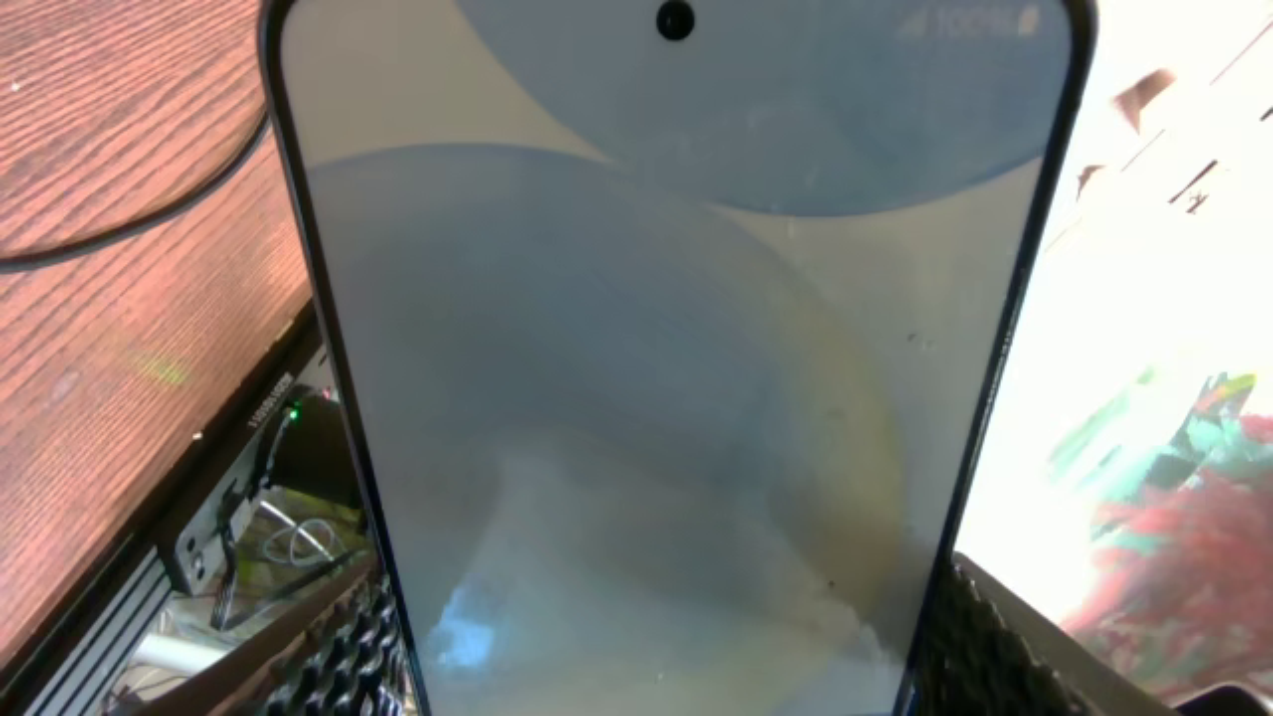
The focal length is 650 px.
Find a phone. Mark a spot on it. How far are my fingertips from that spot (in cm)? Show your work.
Where the fingertips would meet: pixel (632, 587), depth ≈ 9.5 cm
Phone: pixel (673, 209), depth ≈ 6.8 cm
Ahead = object depth − fingertip depth = 6.8 − 9.5 = -2.7 cm
Right of the fingertips ≈ 0.5 cm
Down from the fingertips ≈ -4.9 cm
Total distance = √(ahead² + right² + down²) = √((-2.7)² + 0.5² + (-4.9)²) = 5.6 cm
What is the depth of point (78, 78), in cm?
21.4
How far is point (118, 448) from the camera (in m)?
0.300
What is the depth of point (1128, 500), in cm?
121.3
